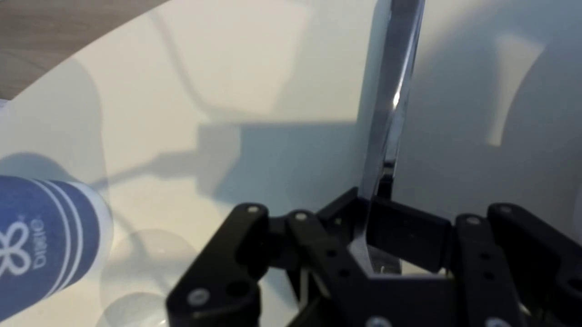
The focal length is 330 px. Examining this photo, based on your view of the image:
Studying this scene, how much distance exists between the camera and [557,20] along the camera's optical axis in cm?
15.9

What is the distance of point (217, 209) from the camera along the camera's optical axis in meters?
0.193

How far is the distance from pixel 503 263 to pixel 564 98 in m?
0.114

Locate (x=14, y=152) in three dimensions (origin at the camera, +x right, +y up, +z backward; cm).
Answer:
(-18.6, 0.8, -22.2)

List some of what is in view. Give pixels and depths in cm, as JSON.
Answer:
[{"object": "slim silver utensil", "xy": [395, 77], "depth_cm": 15.4}]

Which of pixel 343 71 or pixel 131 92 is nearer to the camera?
pixel 343 71

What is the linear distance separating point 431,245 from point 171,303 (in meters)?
0.075

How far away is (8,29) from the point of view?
1.218 m

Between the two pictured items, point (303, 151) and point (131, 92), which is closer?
point (303, 151)

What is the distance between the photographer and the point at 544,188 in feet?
0.521

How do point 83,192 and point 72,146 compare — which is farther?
point 72,146

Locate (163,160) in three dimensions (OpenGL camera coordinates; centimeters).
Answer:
(-7.9, 0.3, -20.1)

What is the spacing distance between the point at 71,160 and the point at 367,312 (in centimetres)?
21.4

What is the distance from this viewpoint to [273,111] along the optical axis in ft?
0.615

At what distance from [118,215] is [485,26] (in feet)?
0.753

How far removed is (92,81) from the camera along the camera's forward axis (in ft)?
0.694

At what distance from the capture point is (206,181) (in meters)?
0.195

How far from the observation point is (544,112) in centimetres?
16.0
